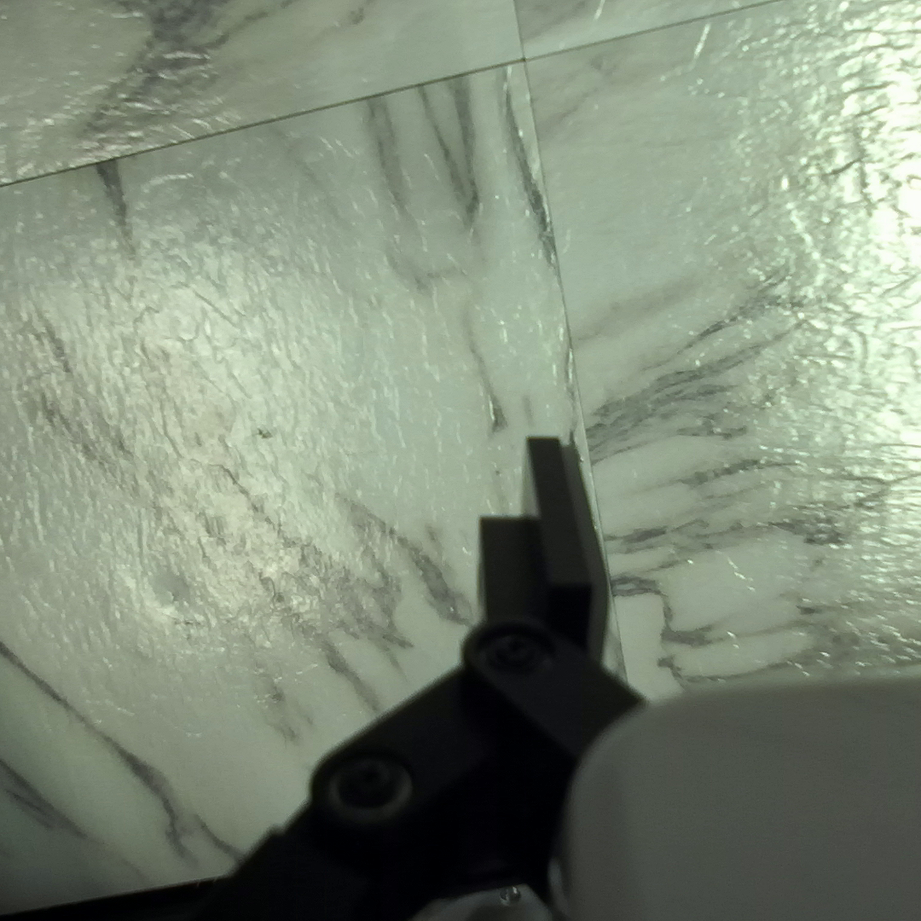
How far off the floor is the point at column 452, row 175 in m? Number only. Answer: 0.000
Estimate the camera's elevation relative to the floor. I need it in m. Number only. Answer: 0.293
